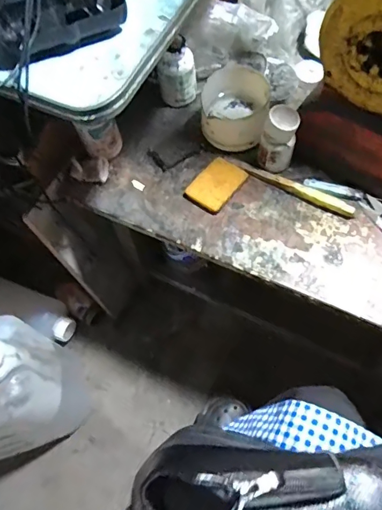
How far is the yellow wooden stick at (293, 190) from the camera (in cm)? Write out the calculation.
Endpoints: (229, 160), (354, 213)
Physical size ≈ 17.1 cm
Apparent size = √((354 − 229)² + (213 − 160)²) = 136 px
Focal length ≈ 430 px
Distance = focal length × physical size ÷ apparent size = 430 × 17.1 ÷ 136 = 54.1 cm
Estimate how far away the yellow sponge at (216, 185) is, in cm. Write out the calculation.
Endpoints: (233, 164), (197, 205)
Physical size ≈ 6.9 cm
Apparent size = √((233 − 197)² + (205 − 164)²) = 55 px
Distance = focal length × physical size ÷ apparent size = 430 × 6.9 ÷ 55 = 53.9 cm
